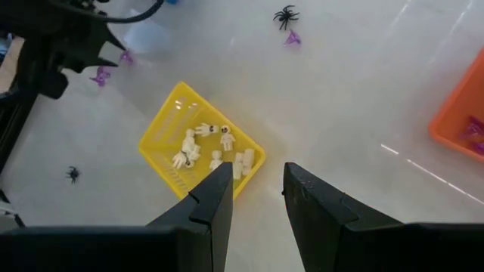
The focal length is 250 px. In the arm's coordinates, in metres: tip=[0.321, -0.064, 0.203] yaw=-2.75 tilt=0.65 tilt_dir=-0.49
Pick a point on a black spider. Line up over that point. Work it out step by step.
Black spider: pixel (284, 15)
Going straight down, the gripper lands at: (326, 170)
Offset right in the image ≈ -0.042 m
Offset up in the image ≈ 0.204 m
Image right, in the arm's axes = (cos(yaw), sin(yaw)) = (cos(-2.75), sin(-2.75)) = (-0.924, -0.382)
Image up, in the arm's axes = (-sin(yaw), cos(yaw)) = (0.382, -0.924)
Move = offset right * image right + offset up * image up = -0.042 * (-0.924, -0.382) + 0.204 * (0.382, -0.924) = (0.117, -0.172) m
Target = tip + move = (0.321, -0.064) + (0.117, -0.172) = (0.438, -0.236) m
Length of the move = sqrt(0.117^2 + (-0.172)^2) = 0.208 m
Lined up already (within 0.02 m)? 0.208 >= 0.02, so no
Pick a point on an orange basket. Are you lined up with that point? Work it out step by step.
Orange basket: pixel (449, 121)
Going straight down, the gripper lands at: (326, 170)
Offset right in the image ≈ 0.116 m
Offset up in the image ≈ 0.046 m
Image right, in the arm's axes = (cos(yaw), sin(yaw)) = (cos(-2.75), sin(-2.75)) = (-0.924, -0.382)
Image up, in the arm's axes = (-sin(yaw), cos(yaw)) = (0.382, -0.924)
Move = offset right * image right + offset up * image up = 0.116 * (-0.924, -0.382) + 0.046 * (0.382, -0.924) = (-0.090, -0.087) m
Target = tip + move = (0.321, -0.064) + (-0.090, -0.087) = (0.231, -0.151) m
Length of the move = sqrt((-0.090)^2 + (-0.087)^2) = 0.125 m
Lined up (within 0.02 m)? 0.125 >= 0.02, so no
